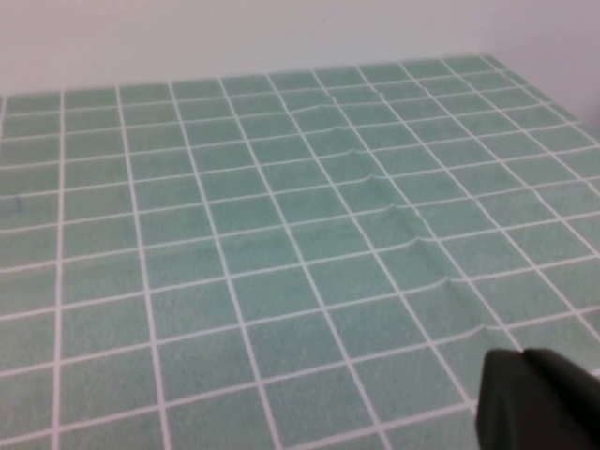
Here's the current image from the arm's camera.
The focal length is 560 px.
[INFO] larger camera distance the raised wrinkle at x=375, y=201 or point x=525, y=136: Point x=525, y=136.
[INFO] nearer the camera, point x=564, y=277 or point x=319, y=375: Point x=319, y=375.
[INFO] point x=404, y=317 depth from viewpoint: 13.6 inches.
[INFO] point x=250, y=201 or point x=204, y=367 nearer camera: Point x=204, y=367.
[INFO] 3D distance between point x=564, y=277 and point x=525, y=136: 7.3 inches.
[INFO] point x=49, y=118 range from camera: 18.9 inches.
